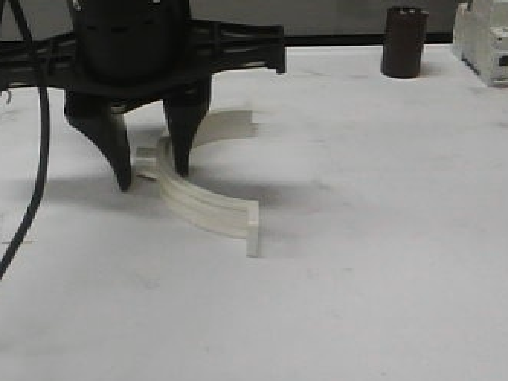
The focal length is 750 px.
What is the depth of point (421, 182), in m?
0.456
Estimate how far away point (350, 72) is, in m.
0.608
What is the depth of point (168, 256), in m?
0.391
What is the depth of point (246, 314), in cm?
34.9
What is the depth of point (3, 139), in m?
0.514
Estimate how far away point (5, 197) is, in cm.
44.5
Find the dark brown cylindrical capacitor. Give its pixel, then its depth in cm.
(406, 26), 57.4 cm
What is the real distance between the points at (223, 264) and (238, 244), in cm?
1.9
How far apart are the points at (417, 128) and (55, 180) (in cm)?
25.1
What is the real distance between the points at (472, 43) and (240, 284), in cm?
33.8
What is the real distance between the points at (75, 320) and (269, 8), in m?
0.384
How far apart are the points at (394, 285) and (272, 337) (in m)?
0.074
